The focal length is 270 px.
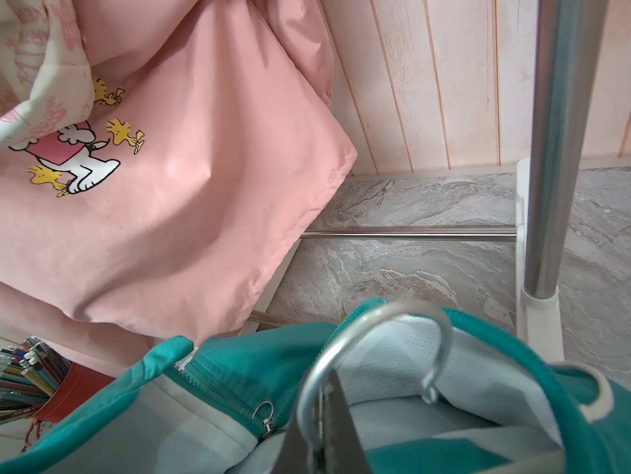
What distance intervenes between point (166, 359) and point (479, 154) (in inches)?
19.28

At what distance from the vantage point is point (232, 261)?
1.129 feet

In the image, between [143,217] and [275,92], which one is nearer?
[143,217]

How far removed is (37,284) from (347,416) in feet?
1.03

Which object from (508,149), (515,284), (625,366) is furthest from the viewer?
(508,149)

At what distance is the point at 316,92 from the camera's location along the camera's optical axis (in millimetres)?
338

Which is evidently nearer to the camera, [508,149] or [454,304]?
[454,304]

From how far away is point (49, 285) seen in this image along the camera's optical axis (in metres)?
0.25

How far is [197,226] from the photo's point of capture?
300 millimetres

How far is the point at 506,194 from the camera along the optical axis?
366 millimetres

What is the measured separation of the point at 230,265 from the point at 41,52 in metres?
0.23

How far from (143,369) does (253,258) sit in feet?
0.71

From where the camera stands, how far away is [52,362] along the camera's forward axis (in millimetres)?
417

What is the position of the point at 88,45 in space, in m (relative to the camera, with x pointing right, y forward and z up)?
(-0.197, 0.234, 0.156)

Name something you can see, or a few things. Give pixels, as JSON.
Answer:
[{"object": "metal hook", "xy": [445, 349]}]

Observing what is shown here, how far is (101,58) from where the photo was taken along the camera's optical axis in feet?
0.80

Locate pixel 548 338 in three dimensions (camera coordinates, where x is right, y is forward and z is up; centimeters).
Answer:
(20.0, 22.1, -8.1)

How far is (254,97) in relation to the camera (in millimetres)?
288
